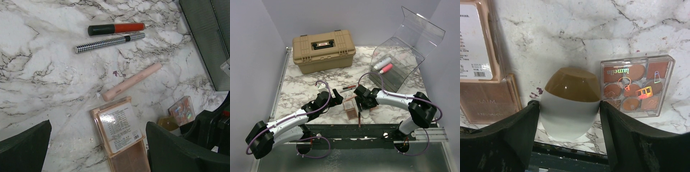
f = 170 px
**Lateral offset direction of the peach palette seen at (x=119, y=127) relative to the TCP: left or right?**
right

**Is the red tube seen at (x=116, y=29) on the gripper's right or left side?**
right

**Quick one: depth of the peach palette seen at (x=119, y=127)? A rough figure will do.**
around 24 cm

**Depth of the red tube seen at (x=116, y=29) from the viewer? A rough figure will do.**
around 24 cm

